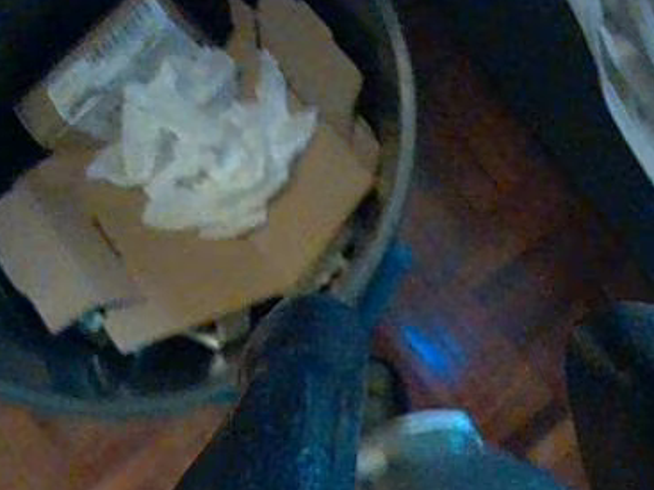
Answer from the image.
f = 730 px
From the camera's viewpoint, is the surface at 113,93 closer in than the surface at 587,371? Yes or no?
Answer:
No
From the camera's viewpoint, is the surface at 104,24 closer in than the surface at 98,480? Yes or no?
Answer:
Yes
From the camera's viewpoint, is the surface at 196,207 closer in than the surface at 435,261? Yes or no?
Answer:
Yes
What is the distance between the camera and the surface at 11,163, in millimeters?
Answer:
Around 510 millimeters.
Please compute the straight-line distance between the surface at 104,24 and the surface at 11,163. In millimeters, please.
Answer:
Close to 111 millimeters.
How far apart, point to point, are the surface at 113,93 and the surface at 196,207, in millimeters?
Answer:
The distance is about 96 millimeters.
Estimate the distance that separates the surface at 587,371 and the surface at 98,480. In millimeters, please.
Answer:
649 millimeters
